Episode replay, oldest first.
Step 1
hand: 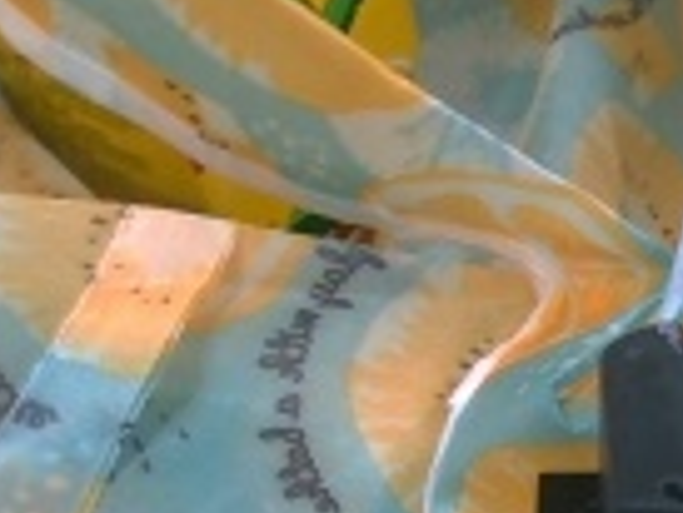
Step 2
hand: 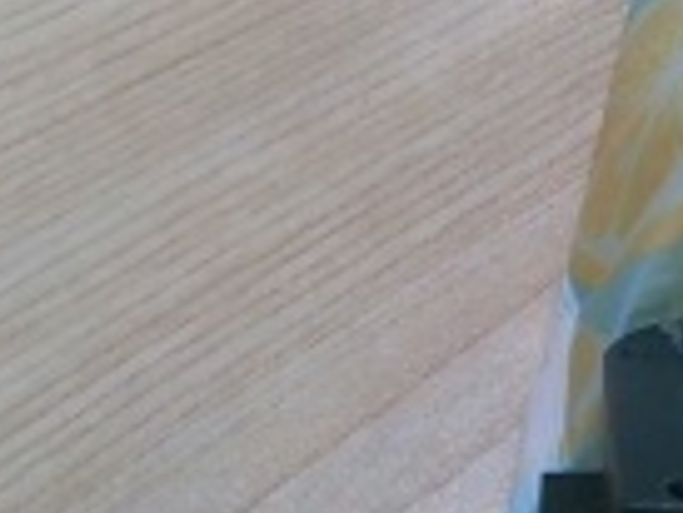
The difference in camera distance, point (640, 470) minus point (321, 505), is -3.9cm.
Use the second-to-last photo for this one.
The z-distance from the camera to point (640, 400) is 9.1cm.
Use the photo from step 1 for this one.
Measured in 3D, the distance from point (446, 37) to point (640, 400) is 17.3cm.
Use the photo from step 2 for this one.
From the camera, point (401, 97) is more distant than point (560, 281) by 2.6cm.
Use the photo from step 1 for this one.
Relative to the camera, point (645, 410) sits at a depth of 8.9cm.
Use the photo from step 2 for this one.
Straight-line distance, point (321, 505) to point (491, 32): 6.5cm.
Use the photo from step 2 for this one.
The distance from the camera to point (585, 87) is 13.3cm.
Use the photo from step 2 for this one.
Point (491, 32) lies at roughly 14.3cm from the camera.
